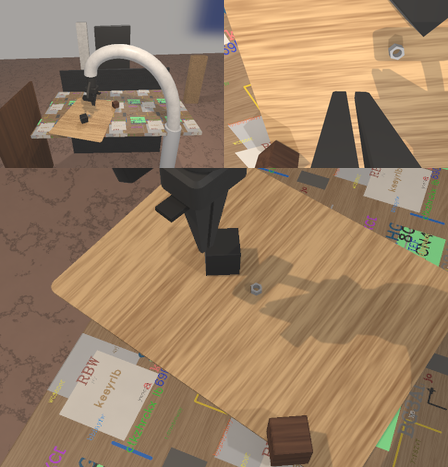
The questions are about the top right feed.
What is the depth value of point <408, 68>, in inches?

8.7in.

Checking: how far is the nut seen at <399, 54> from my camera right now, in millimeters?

208mm.

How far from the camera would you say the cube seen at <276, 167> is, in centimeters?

25.0cm.

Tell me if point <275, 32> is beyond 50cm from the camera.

No.

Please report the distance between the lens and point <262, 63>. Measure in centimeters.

21.0cm.

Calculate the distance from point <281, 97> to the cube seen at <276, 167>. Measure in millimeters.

82mm.

